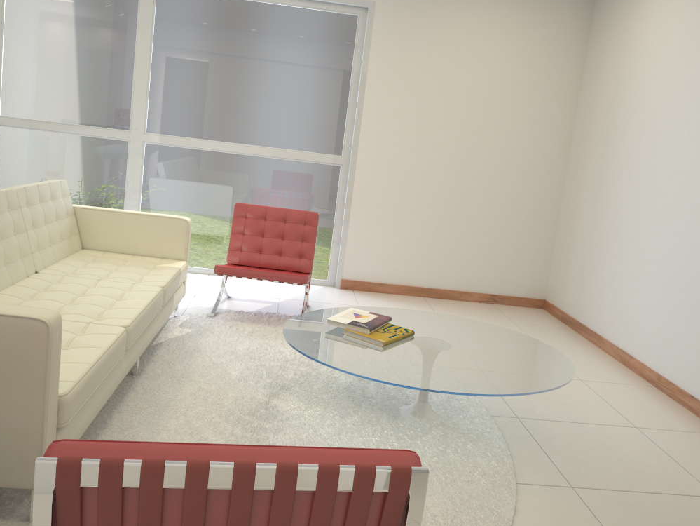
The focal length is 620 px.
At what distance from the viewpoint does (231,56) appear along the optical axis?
5.61 meters

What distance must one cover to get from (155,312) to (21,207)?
99 cm

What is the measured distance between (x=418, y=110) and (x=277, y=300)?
87.1 inches

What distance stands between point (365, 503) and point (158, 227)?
3.52 metres

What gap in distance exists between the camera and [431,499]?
8.48 feet

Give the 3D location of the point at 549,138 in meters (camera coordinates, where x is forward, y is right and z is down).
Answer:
(5.94, 1.93, -1.20)

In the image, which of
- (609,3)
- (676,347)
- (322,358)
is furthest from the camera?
(609,3)

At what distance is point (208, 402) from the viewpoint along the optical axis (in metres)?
3.22

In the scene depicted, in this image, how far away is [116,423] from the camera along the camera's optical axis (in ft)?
9.46

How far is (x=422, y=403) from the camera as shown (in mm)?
3363

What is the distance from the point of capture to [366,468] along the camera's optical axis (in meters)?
1.17

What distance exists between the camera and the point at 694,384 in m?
3.95

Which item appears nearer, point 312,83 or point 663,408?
point 663,408

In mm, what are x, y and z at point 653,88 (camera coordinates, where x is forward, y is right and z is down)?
(4644, 2301, -1320)

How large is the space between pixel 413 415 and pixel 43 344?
6.45 feet

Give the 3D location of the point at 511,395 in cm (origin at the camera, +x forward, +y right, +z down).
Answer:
(275, 71, 58)

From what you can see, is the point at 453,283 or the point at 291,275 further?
the point at 453,283

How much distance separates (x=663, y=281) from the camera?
4.33 meters

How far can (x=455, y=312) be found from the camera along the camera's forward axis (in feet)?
18.7

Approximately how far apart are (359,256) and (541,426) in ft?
9.53

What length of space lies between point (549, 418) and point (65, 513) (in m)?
2.98

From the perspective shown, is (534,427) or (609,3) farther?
(609,3)

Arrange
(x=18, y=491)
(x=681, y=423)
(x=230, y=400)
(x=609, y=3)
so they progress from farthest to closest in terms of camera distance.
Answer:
(x=609, y=3) > (x=681, y=423) > (x=230, y=400) > (x=18, y=491)
